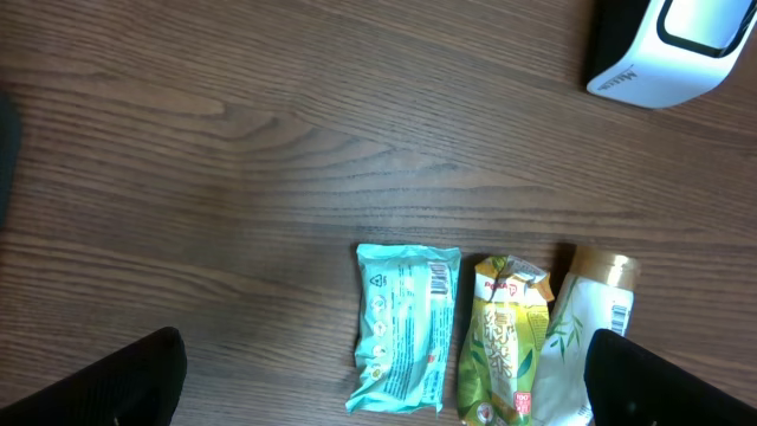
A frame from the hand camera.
**So if I just push forward from here, do I pass within 0.05m of the mint-green packet at [411, 272]? Answer yes or no.**
No

**how much distance between gripper fingers and the barcode at [440, 272]
I need it in m. Use a full sentence.**
From the end effector fingertips to the barcode at [440, 272] it is 0.206m.

**Forward gap along the gripper's pointing direction between gripper tips and the mint-green packet at [411, 272]? I need it in m. Use a full sentence.**
Ignoring sideways offset, the mint-green packet at [411, 272] is ahead of the fingertips along the tool axis by 0.170m.

